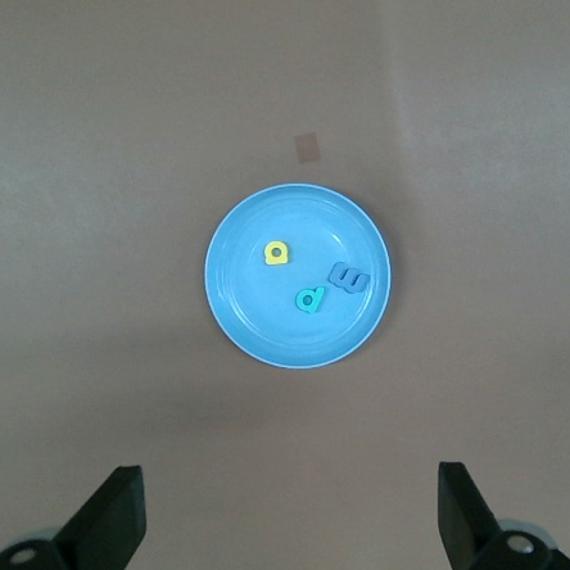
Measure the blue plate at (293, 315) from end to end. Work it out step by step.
True size ≈ 19.8 cm
Edge pixels: (297, 184), (297, 367)
Apparent size = 367 − 184 = 183 px
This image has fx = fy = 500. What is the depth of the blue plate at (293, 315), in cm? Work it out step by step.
Distance from the camera = focal length × true size ÷ apparent size = 500 × 19.8 ÷ 183 = 54.1 cm
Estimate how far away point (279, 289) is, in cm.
55.1
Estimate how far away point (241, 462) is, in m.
0.578
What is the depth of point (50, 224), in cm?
55.6
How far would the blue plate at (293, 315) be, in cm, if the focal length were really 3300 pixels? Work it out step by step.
Distance from the camera = focal length × true size ÷ apparent size = 3300 × 19.8 ÷ 183 = 357.0 cm
